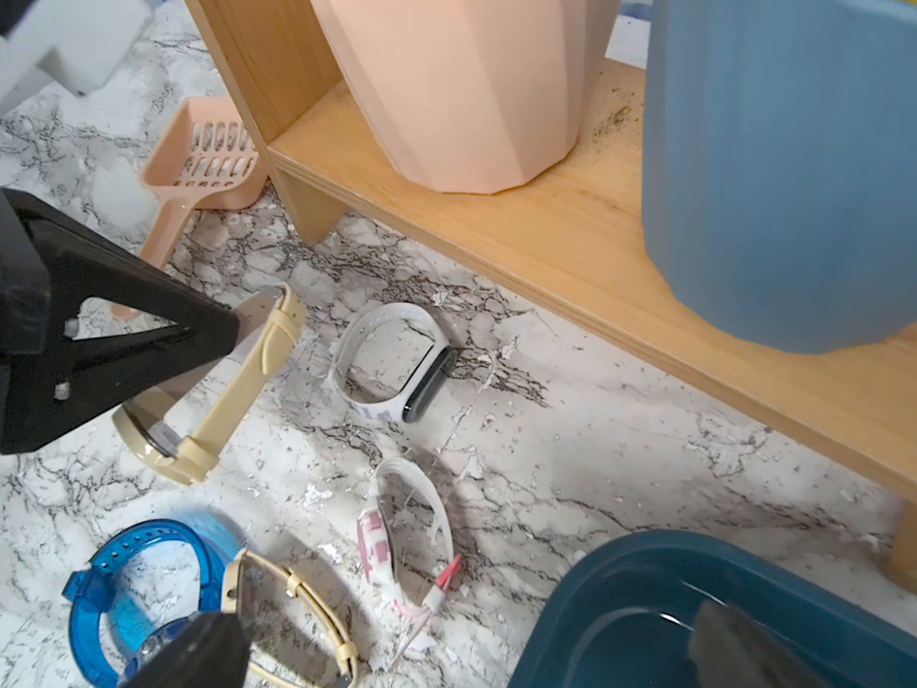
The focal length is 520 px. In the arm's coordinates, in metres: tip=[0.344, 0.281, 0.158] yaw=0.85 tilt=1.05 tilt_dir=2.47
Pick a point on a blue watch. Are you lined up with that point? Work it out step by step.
Blue watch: pixel (89, 589)
Going straight down, the gripper lands at: (486, 685)
Gap right in the image: about -0.179 m
Gap up in the image: about 0.033 m
Image right, in the arm's axes = (cos(yaw), sin(yaw)) = (cos(0.85), sin(0.85)) = (0.660, 0.751)
Image up, in the arm's axes = (-sin(yaw), cos(yaw)) = (-0.751, 0.660)
Move = gap right * image right + gap up * image up = -0.179 * (0.660, 0.751) + 0.033 * (-0.751, 0.660) = (-0.143, -0.113) m
Target = tip + move = (0.344, 0.281) + (-0.143, -0.113) = (0.201, 0.168) m
Distance to move = sqrt((-0.143)^2 + (-0.113)^2) = 0.182 m
Lined up (within 0.02 m)? 0.182 >= 0.02, so no
